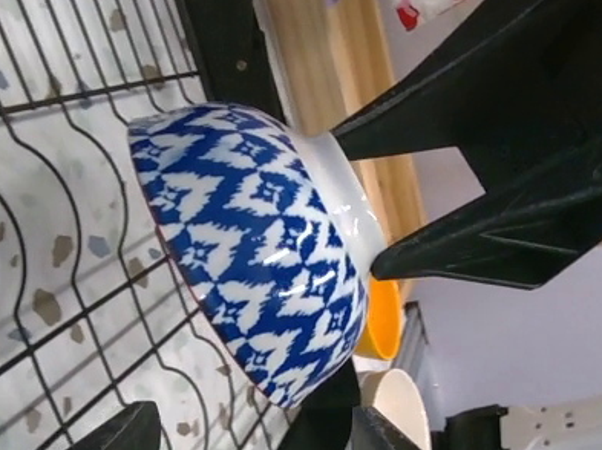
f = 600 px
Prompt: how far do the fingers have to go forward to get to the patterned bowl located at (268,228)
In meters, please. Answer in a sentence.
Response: The along-axis distance from the fingertips to the patterned bowl located at (268,228) works out to 0.047 m.

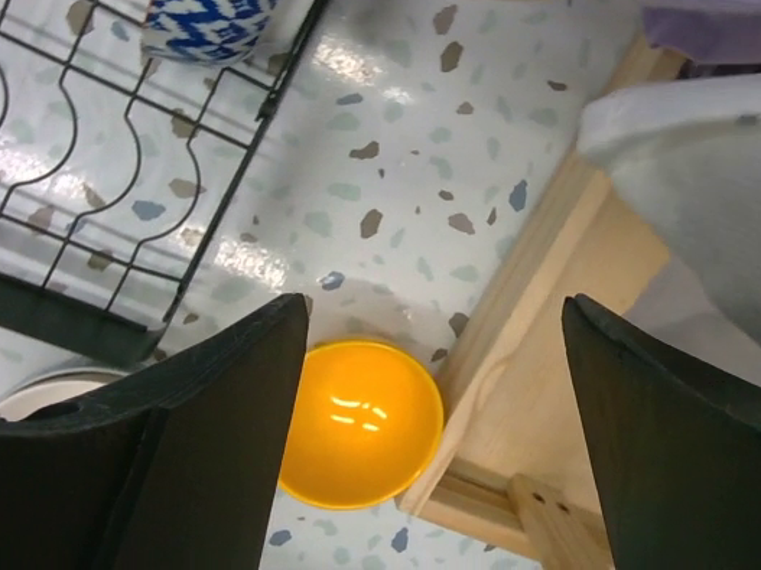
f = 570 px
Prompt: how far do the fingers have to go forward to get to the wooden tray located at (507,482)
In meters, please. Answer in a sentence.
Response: The along-axis distance from the fingertips to the wooden tray located at (507,482) works out to 0.047 m.

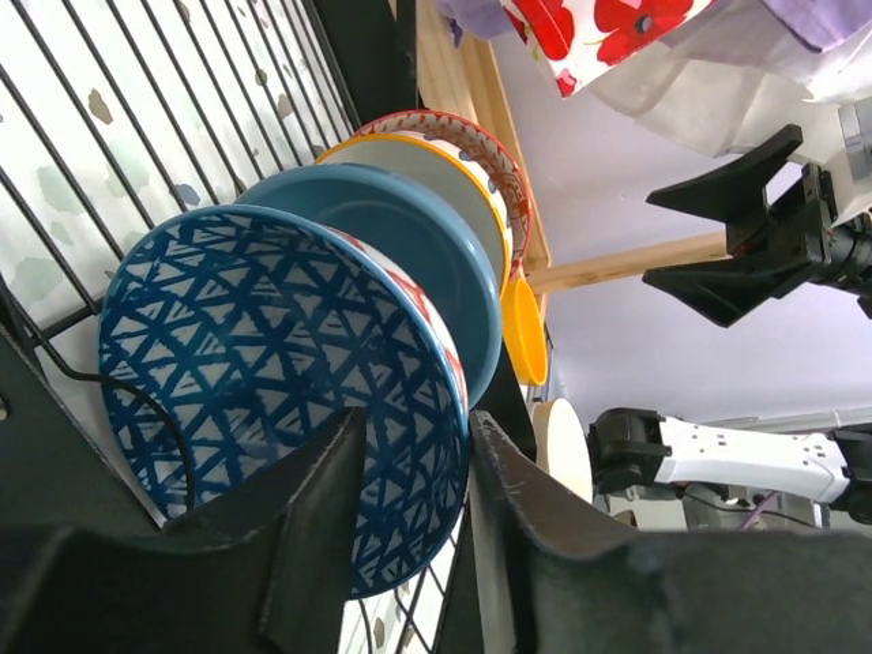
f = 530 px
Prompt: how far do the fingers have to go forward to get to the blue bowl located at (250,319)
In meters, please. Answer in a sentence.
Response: The along-axis distance from the fingertips to the blue bowl located at (250,319) works out to 0.033 m.

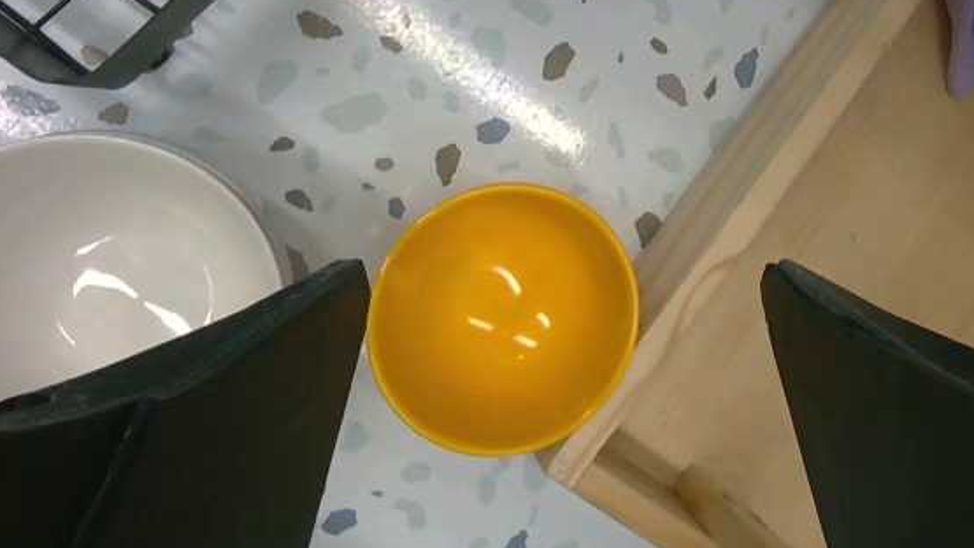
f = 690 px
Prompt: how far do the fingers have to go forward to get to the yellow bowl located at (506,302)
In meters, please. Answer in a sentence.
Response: The along-axis distance from the fingertips to the yellow bowl located at (506,302) works out to 0.076 m.

